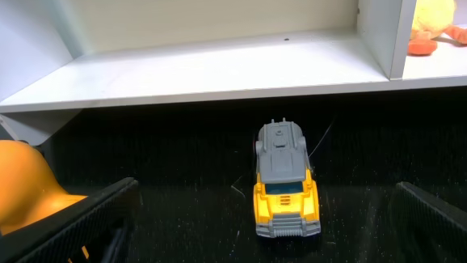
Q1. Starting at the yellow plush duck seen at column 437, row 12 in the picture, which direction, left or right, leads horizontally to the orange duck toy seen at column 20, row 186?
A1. left

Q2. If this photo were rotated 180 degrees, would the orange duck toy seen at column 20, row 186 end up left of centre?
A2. no

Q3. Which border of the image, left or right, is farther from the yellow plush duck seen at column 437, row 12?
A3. left

